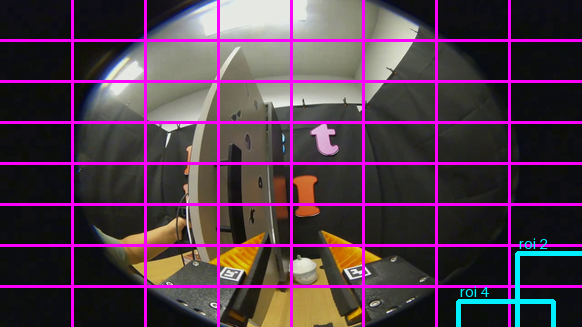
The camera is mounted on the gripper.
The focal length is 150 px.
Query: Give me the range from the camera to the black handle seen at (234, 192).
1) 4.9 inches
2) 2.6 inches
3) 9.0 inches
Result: 1)
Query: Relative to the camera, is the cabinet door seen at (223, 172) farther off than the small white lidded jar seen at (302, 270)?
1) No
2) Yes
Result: 1)
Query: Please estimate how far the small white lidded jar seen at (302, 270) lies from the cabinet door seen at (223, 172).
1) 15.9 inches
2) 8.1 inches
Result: 1)
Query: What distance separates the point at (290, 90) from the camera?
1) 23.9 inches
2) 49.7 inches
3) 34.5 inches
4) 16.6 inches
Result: 2)
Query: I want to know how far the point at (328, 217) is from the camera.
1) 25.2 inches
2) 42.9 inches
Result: 1)
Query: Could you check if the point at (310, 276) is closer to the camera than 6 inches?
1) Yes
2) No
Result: 2)
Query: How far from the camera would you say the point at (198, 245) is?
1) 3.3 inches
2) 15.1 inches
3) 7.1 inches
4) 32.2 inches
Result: 1)
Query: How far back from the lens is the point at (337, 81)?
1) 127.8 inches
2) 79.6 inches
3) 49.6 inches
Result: 3)
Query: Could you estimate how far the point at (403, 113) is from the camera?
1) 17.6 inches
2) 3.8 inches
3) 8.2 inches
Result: 1)
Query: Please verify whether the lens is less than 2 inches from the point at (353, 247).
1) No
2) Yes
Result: 1)
